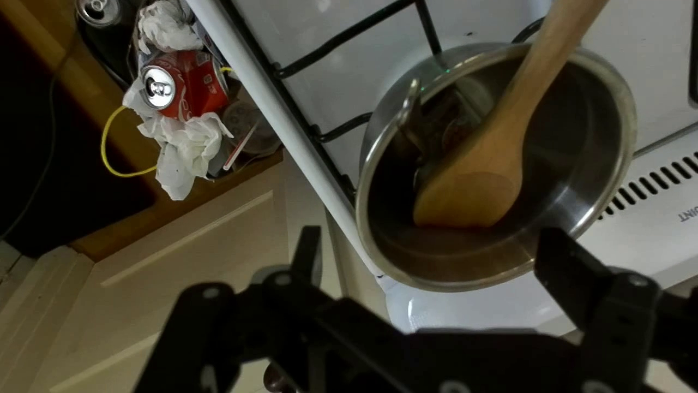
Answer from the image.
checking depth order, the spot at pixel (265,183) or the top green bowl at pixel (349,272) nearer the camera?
I'd need a view that shows the top green bowl, and this one doesn't.
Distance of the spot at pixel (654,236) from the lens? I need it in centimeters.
Approximately 35.9 centimeters
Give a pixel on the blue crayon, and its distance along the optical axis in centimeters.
This image doesn't seem to have a blue crayon in it.
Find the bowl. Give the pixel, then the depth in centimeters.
(437,259), 28.9 centimeters
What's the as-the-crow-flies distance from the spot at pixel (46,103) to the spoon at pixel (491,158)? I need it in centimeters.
Approximately 129.1 centimeters
